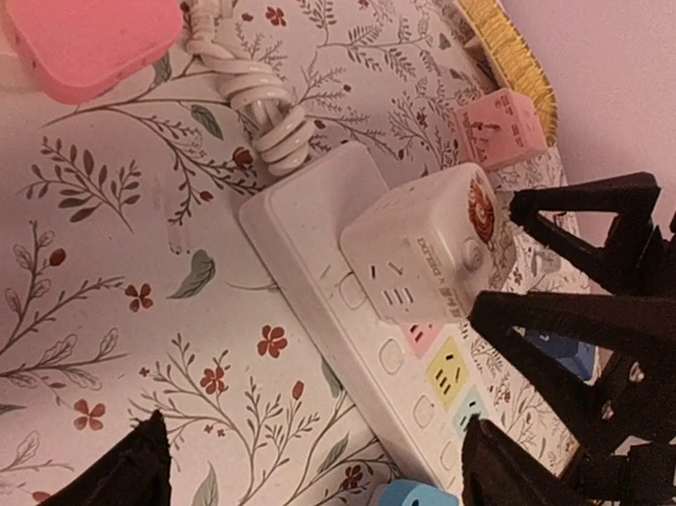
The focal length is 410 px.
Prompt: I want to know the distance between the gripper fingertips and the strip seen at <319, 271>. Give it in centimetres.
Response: 9.8 cm

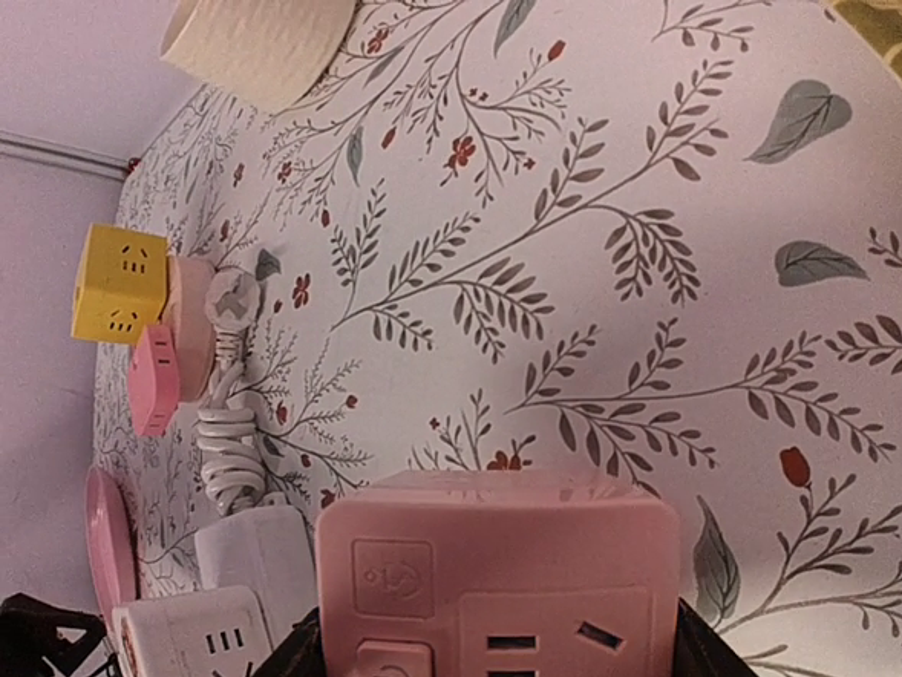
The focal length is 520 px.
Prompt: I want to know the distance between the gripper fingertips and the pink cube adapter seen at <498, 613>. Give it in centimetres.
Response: 2.2 cm

